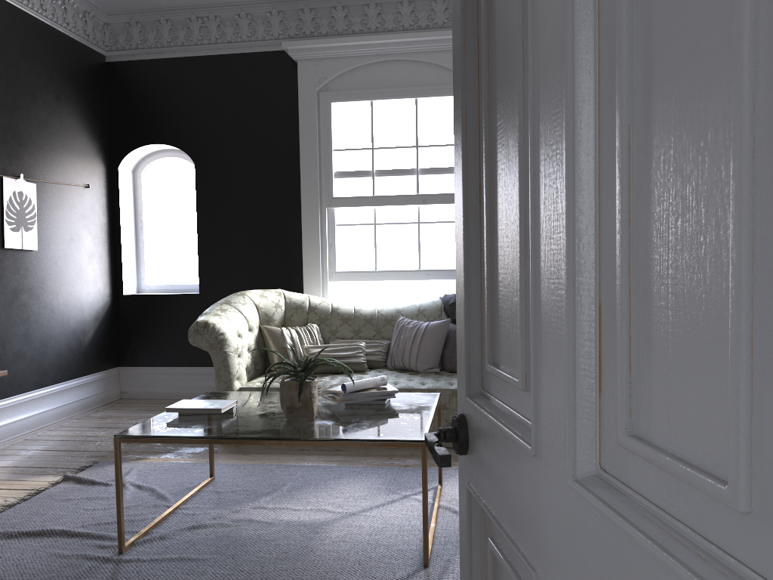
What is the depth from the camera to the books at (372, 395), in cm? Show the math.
Edge pixels: (340, 396), (397, 392)
Physical size parallel to the image plane: about 31.6 cm
Apparent size = sqrt((397 - 340)^2 + (396 - 392)^2) = 57 px
Focal length: about 670 px
Depth = focal length * physical size / apparent size = 670 * 31.6 / 57 = 371.4 cm
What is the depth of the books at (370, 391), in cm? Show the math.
Edge pixels: (343, 393), (398, 392)
Physical size parallel to the image plane: about 30.3 cm
Apparent size = sqrt((398 - 343)^2 + (393 - 392)^2) = 55 px
Depth = focal length * physical size / apparent size = 670 * 30.3 / 55 = 369.1 cm
